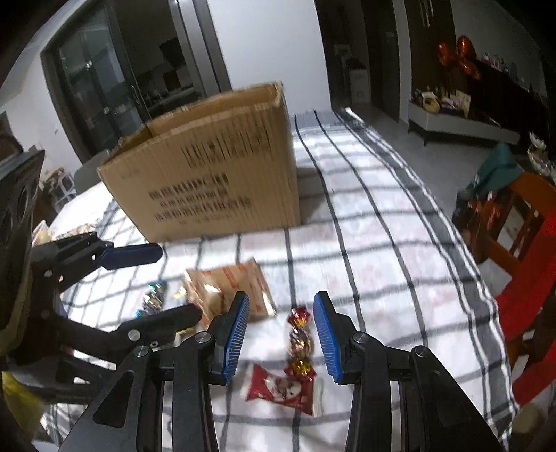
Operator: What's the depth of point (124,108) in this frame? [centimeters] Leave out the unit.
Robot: 132.7
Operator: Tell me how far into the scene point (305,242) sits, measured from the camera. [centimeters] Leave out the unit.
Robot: 24.3
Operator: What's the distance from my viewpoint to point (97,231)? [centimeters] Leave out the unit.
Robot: 37.8
